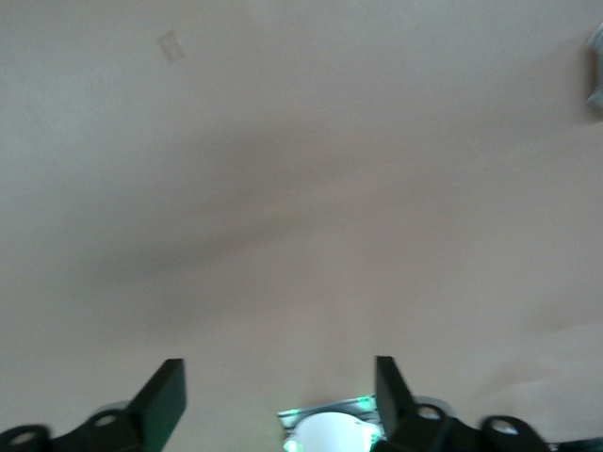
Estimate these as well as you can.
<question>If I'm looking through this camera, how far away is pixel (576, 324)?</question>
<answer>Roughly 59.5 cm from the viewpoint.</answer>
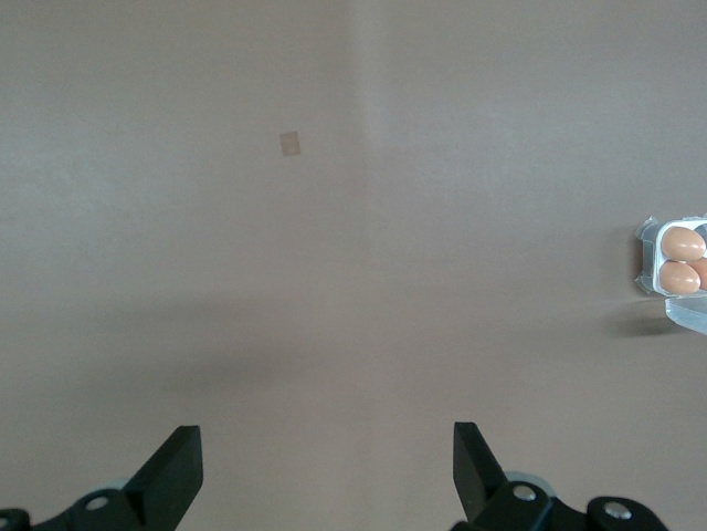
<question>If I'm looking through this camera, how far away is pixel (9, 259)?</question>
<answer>Roughly 56.0 cm from the viewpoint.</answer>
